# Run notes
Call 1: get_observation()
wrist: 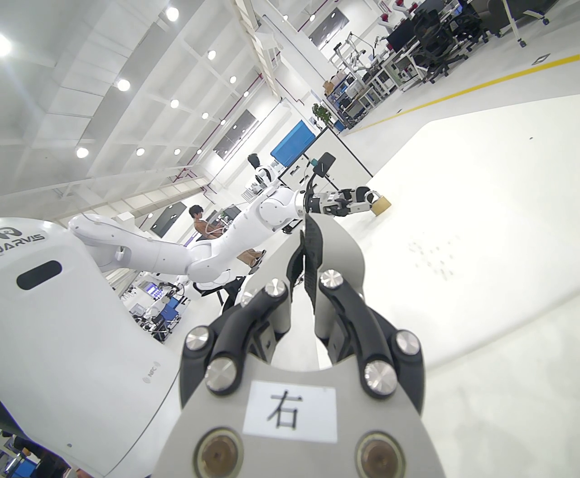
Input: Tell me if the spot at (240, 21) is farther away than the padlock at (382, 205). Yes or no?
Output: Yes.
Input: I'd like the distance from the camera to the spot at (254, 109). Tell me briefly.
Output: It's about 5.61 meters away.
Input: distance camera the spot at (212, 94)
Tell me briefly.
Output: It's about 4.87 meters away.
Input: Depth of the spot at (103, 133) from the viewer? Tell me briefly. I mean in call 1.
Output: Around 3.32 meters.
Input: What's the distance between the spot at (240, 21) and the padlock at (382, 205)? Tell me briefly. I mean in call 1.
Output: The distance is about 4.95 meters.
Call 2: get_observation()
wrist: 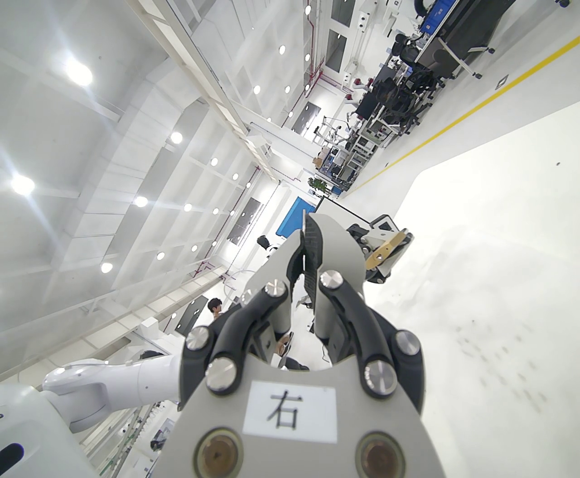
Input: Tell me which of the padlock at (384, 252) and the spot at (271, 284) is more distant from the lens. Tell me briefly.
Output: Farther: the padlock at (384, 252)
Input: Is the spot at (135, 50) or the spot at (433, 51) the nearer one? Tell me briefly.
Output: Closer: the spot at (135, 50)
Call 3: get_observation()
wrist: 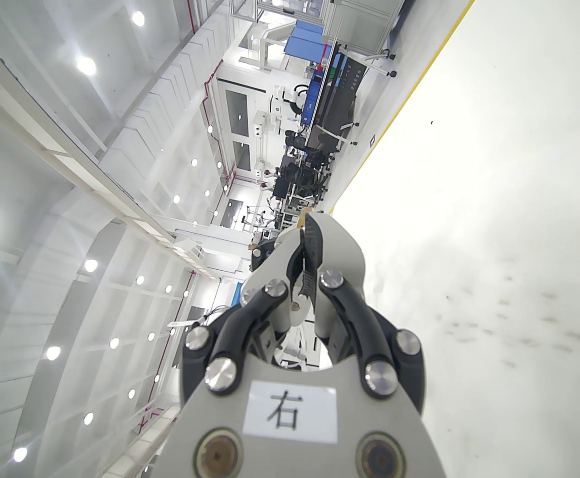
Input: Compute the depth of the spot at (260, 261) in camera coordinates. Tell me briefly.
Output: It's 0.22 meters away.
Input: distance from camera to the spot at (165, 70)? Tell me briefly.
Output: Around 3.39 meters.
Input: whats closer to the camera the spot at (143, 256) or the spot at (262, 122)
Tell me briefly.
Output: It's the spot at (143, 256).
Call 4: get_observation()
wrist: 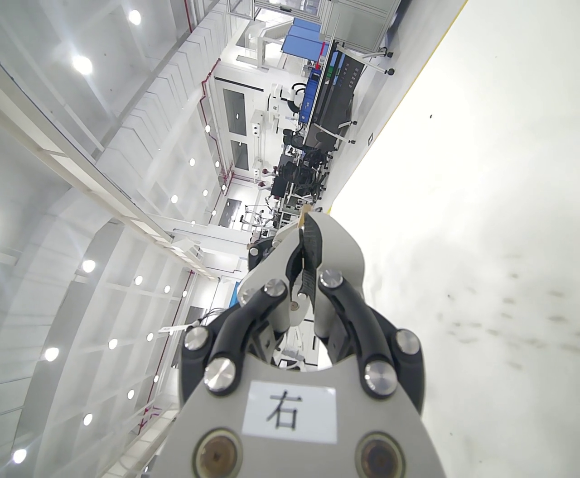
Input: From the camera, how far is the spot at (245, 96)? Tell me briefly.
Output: The spot at (245, 96) sits about 4.69 meters away.
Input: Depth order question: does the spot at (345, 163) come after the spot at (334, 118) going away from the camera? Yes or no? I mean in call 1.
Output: No.
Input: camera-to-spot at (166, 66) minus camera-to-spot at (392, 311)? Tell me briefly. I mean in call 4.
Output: The spot at (166, 66) sits 3.09 meters further back.
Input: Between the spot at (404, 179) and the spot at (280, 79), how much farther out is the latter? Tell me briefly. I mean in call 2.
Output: That's about 2.24 meters.
